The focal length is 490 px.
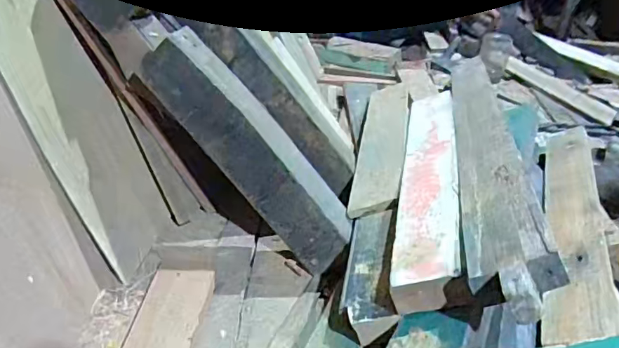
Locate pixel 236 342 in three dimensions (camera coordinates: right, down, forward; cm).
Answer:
(-12.2, 28.2, 82.4)

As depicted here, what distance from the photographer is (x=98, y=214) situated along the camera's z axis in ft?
2.804

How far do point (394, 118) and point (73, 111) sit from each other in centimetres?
74.2

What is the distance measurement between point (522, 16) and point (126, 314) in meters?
1.881

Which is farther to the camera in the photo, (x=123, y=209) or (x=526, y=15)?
(x=526, y=15)

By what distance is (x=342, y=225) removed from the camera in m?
0.897

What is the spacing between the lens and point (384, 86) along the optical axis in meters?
1.525

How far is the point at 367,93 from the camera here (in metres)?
1.487

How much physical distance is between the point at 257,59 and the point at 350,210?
0.348 metres

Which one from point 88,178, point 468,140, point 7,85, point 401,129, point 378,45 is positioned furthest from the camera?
point 378,45

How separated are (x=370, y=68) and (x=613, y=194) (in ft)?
2.832

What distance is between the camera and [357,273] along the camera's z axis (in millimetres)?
781

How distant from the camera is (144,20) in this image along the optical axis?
0.820 metres

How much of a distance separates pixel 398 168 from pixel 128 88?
536mm

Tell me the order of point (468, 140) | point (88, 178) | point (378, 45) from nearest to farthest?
1. point (88, 178)
2. point (468, 140)
3. point (378, 45)

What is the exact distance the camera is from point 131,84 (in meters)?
0.876

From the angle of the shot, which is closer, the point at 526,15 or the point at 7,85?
the point at 7,85

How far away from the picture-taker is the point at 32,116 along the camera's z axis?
2.414 ft

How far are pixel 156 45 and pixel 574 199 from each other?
802mm

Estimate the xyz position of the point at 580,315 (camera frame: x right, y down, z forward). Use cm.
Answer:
(36.4, 19.0, 66.0)

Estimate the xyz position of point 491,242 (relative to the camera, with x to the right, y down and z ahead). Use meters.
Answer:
(0.229, 0.086, 0.615)

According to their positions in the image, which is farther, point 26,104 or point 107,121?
point 107,121

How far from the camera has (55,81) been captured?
0.788 meters
